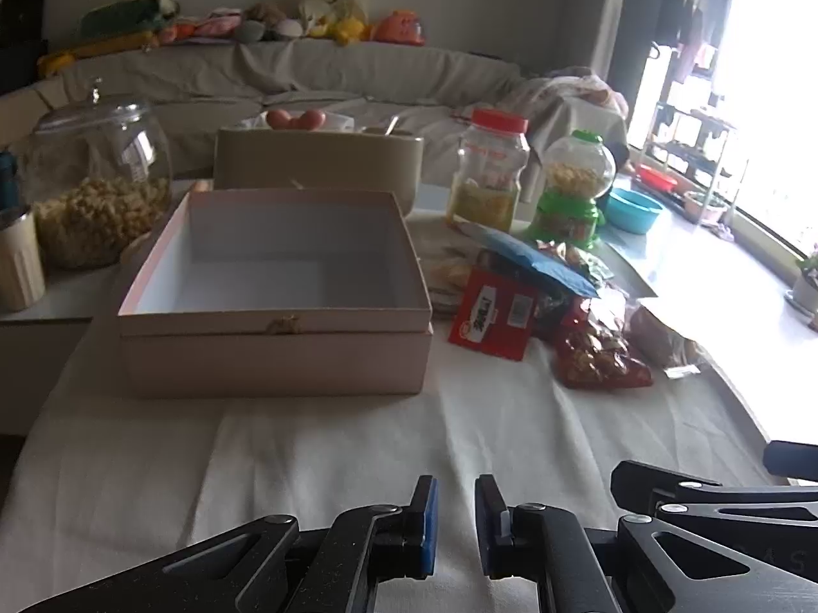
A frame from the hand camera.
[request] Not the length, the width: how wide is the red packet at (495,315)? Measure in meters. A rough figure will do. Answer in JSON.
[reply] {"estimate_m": 0.06}
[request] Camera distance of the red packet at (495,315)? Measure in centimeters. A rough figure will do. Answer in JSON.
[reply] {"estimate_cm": 39}
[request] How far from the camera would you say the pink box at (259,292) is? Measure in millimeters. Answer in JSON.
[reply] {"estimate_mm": 383}
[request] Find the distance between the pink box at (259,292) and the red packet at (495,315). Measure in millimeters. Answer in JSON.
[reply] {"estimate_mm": 200}
